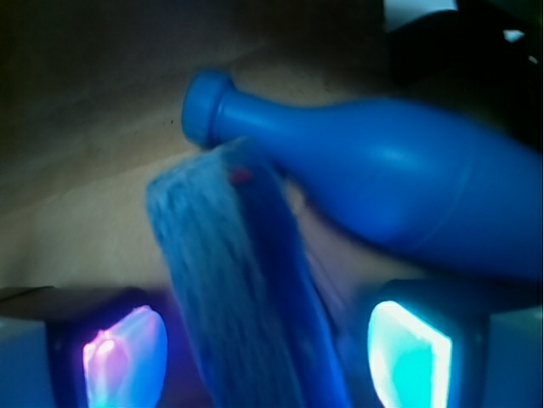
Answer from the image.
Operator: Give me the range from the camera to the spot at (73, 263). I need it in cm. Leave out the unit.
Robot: 6.8
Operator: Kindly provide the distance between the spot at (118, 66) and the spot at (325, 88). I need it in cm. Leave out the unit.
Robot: 5.7
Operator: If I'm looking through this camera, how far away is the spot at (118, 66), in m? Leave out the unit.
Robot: 0.069
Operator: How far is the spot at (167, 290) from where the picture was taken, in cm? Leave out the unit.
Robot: 7.0
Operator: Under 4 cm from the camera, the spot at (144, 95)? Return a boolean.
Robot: false
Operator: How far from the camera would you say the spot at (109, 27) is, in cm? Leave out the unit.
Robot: 6.4
